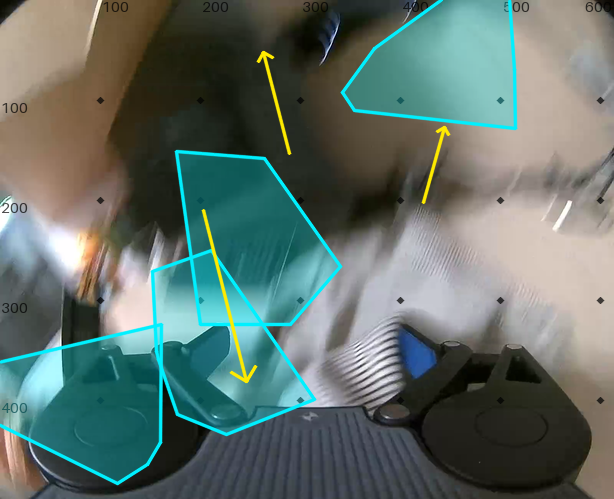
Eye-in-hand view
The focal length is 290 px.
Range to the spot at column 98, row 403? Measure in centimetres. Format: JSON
{"result_cm": 4.7}
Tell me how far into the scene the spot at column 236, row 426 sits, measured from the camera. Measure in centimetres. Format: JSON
{"result_cm": 5.2}
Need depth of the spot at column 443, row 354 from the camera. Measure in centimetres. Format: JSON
{"result_cm": 8.8}
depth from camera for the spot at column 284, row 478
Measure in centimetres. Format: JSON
{"result_cm": 3.7}
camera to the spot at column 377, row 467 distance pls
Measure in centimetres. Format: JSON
{"result_cm": 4.0}
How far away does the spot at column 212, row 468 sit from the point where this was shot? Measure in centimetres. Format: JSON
{"result_cm": 3.8}
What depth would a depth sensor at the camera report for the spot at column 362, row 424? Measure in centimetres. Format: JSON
{"result_cm": 5.2}
